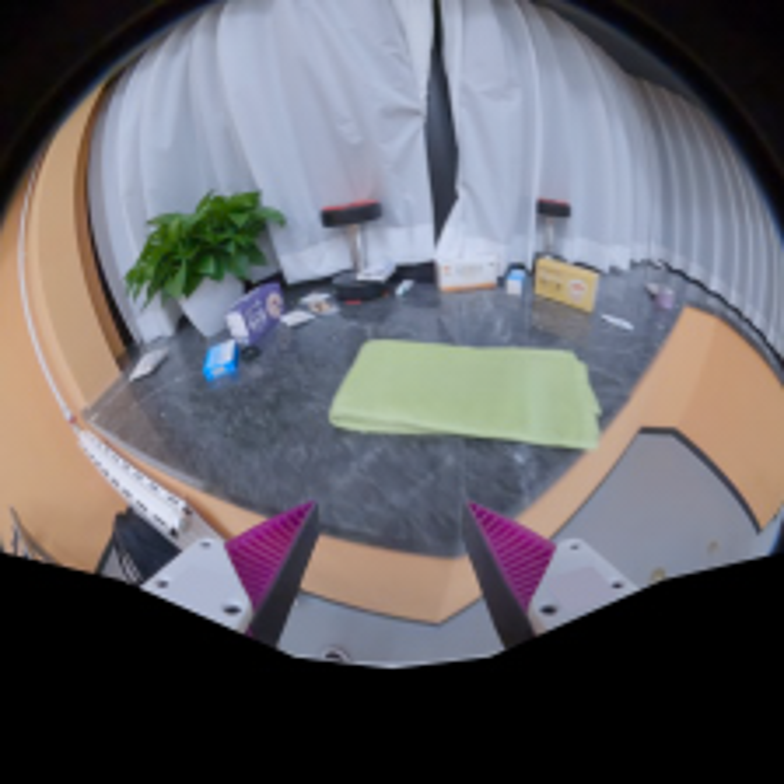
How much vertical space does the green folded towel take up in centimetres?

~3.1 centimetres.

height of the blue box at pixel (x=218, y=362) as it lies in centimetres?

~2.8 centimetres.

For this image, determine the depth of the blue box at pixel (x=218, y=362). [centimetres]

~58.6 centimetres.

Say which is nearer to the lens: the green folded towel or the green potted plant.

The green folded towel.

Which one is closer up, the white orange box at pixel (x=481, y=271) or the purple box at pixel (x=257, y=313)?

The purple box.

